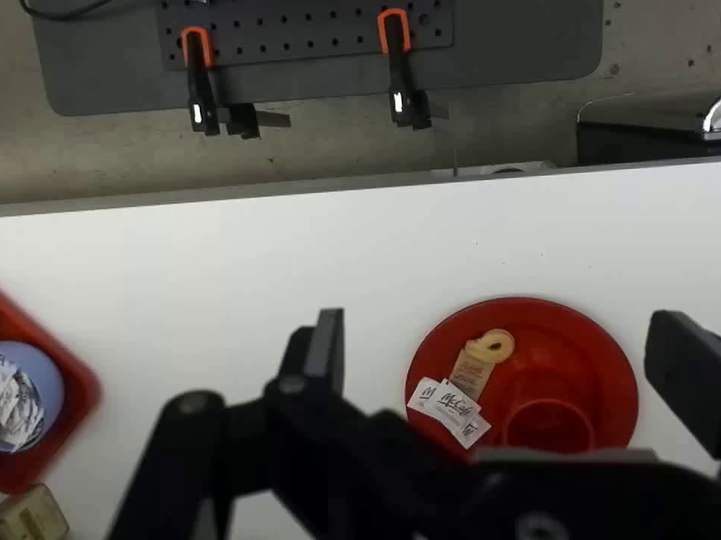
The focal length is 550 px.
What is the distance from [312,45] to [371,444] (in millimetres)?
546

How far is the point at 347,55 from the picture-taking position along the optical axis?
1.856 feet

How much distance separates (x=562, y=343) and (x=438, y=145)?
38.29 inches

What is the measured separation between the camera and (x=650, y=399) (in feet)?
1.997

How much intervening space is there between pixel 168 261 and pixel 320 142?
92.4 centimetres

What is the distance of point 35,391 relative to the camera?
0.717 metres

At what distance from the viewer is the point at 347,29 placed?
1.829 feet

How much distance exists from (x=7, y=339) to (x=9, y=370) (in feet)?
0.266

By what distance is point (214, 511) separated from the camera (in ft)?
0.299

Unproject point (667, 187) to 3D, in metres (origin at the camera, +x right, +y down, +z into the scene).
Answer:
(0.313, -0.085, 0.547)

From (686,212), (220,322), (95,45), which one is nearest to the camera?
(686,212)

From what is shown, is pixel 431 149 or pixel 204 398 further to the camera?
pixel 431 149

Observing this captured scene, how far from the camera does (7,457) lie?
2.767ft

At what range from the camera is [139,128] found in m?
1.657

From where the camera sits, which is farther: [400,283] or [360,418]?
[400,283]

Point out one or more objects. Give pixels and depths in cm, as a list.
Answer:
- mug (548, 427): 60.9 cm
- red tray (76, 391): 78.3 cm

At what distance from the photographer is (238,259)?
2.234ft

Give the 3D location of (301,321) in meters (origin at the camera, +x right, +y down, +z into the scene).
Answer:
(-0.072, 0.064, 0.684)
